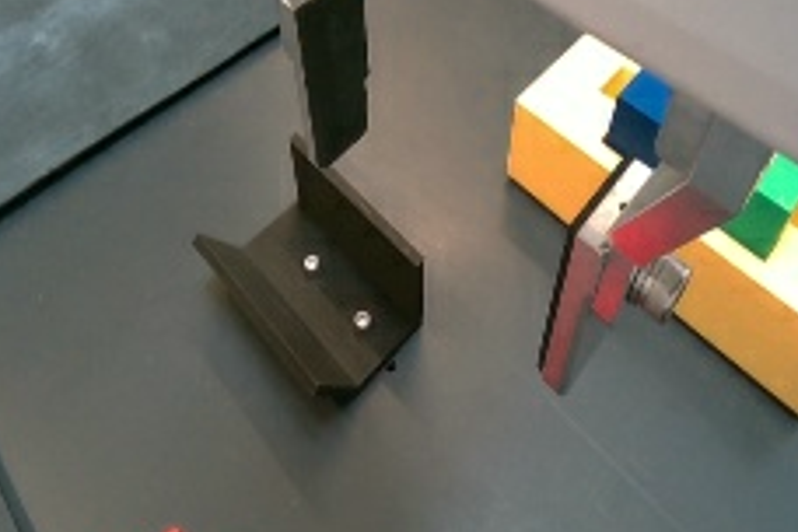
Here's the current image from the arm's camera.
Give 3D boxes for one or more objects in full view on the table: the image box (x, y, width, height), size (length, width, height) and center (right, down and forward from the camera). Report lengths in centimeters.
- black metal bracket: [196, 136, 228, 263]; [11.9, 8.7, 4.6]; [-5.6, 2.0, 34.9] cm

